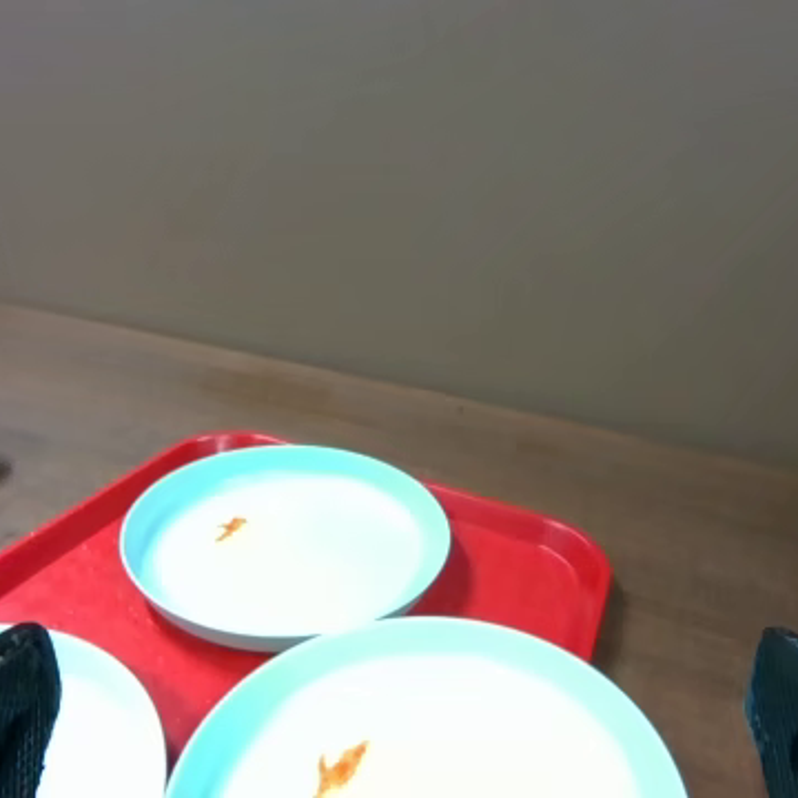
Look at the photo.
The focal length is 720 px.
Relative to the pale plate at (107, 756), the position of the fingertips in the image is higher.
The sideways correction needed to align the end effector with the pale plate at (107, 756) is 4.6 inches left.
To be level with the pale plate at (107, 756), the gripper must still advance 4.9 inches.
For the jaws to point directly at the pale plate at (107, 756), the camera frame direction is down.
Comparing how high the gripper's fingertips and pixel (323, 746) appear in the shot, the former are higher.
